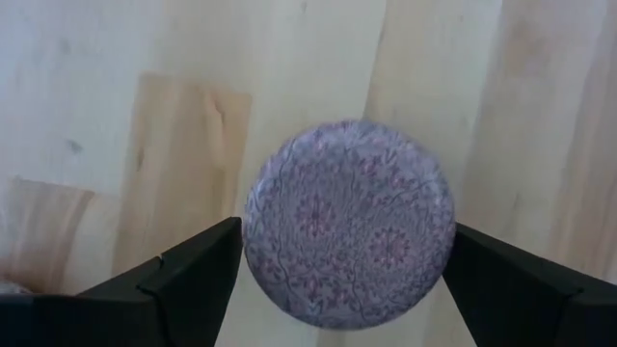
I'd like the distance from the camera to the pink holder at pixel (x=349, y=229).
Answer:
8.6 cm
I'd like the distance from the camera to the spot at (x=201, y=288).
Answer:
7.6 cm
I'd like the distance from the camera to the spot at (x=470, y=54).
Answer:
12.8 cm
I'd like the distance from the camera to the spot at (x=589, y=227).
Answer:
14.2 cm
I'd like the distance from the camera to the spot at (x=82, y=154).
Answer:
11.7 cm
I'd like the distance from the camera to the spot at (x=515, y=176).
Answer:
13.5 cm
